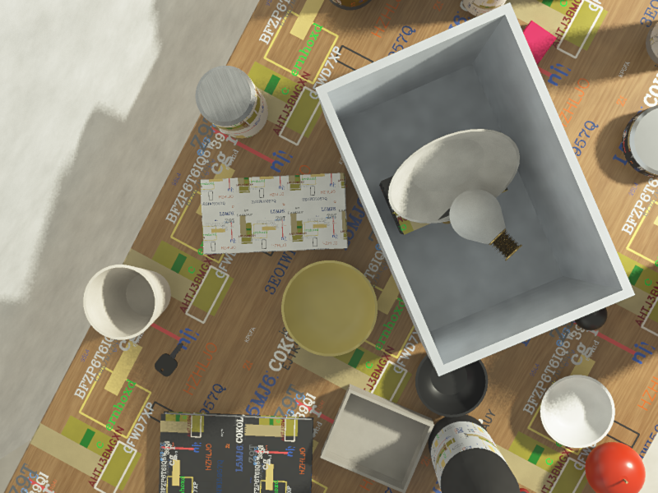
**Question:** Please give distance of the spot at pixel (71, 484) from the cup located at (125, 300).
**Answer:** About 247 millimetres

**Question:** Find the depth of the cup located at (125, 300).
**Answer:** About 960 millimetres

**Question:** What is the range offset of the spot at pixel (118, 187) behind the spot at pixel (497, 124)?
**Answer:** About 241 millimetres

